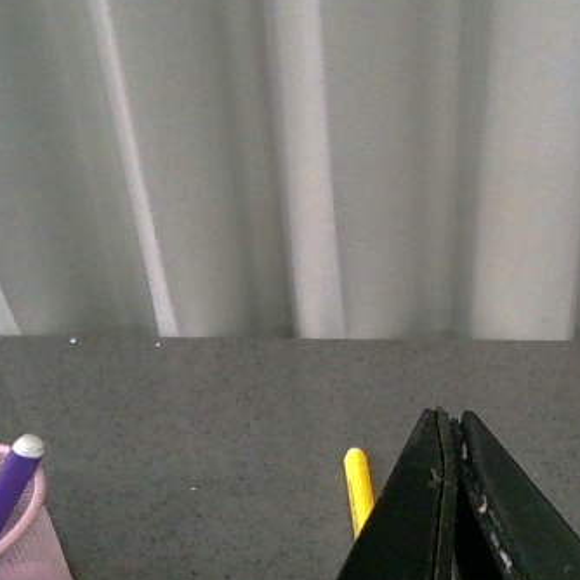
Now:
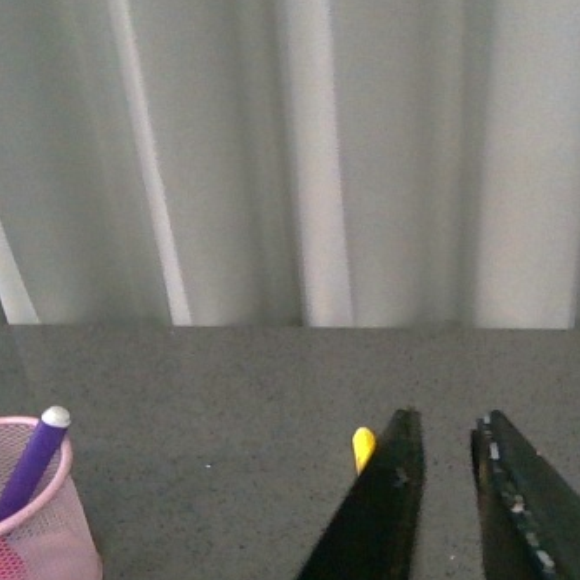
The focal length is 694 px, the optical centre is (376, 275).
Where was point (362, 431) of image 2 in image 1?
[353, 451]
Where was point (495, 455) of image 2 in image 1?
on the gripper
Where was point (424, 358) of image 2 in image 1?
[418, 372]
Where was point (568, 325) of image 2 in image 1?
[567, 337]
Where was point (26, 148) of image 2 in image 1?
[5, 153]
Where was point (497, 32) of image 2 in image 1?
[495, 35]
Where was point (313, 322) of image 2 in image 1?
[304, 333]
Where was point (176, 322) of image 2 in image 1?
[162, 332]
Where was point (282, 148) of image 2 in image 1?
[271, 154]
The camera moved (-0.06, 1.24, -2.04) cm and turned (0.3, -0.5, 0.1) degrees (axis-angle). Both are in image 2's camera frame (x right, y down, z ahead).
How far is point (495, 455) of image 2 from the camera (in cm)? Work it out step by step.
Match in image 1: it moves with the camera, so can't triangulate
Depth by eye ≈ 8.6 cm
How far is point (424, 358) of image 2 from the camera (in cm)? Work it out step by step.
Match in image 1: (418, 372)
Lens distortion: small
Corrected for the turn = (418, 372) rotated by (-0.3, 0.5, -0.1) degrees = (424, 376)
Disparity in y = 376 − 358 = 18 px
Pixels from centre = 376 − 275 = 101 px
Depth = (focal length × move down − pixels from centre × move ahead) / disparity = (694 × 1.24 − 101 × (-2.04)) / 18 = (860.56 − (-206.04)) / 18 = 1066.6 / 18 = 59.3 cm
